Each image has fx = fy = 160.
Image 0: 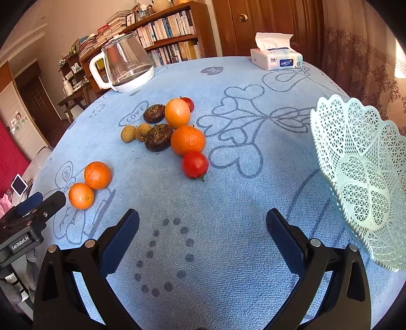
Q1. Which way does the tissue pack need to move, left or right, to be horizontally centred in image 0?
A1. left

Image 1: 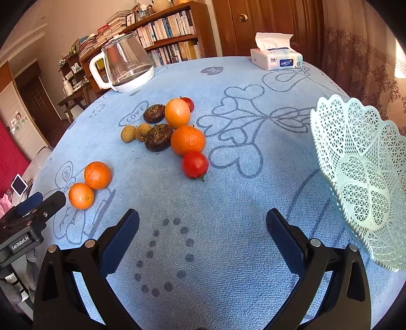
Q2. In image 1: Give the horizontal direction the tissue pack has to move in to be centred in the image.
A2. left

